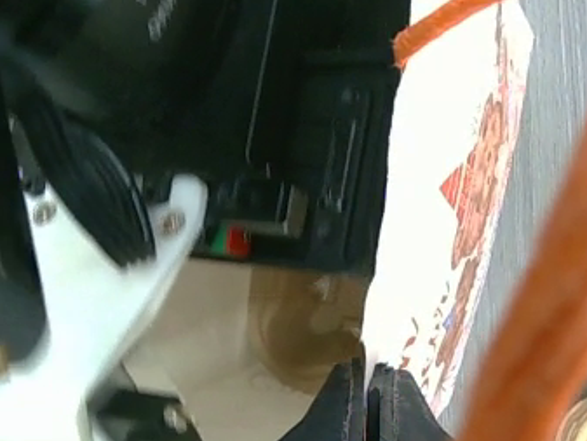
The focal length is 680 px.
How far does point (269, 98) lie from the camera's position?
152 millimetres

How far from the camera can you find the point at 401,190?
143mm

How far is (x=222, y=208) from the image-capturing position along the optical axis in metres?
0.15

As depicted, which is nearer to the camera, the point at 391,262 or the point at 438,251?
the point at 391,262

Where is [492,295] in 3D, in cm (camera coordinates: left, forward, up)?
(-13.6, 45.4, -5.1)

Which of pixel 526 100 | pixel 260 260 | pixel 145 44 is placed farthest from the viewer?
pixel 526 100

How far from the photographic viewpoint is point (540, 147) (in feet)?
1.49

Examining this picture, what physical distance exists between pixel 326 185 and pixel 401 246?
22 mm

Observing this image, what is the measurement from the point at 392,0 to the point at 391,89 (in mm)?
25

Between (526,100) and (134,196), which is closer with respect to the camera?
(134,196)

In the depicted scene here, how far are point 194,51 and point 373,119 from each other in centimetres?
4.0

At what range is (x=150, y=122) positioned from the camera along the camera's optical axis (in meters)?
0.16

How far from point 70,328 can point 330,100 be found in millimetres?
75

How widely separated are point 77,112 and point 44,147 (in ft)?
0.03

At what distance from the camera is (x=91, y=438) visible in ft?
0.47

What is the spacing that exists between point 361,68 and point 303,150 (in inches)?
0.88

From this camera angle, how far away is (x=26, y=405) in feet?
0.50

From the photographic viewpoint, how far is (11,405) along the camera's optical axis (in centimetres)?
15.4

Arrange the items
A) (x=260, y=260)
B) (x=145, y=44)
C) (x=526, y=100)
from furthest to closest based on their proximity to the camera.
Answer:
(x=526, y=100) → (x=260, y=260) → (x=145, y=44)

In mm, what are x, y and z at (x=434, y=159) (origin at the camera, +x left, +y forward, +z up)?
(-33, 157, 14)

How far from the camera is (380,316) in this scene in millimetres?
135

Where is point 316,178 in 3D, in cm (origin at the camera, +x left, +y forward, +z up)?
(-0.5, 15.5, 0.9)
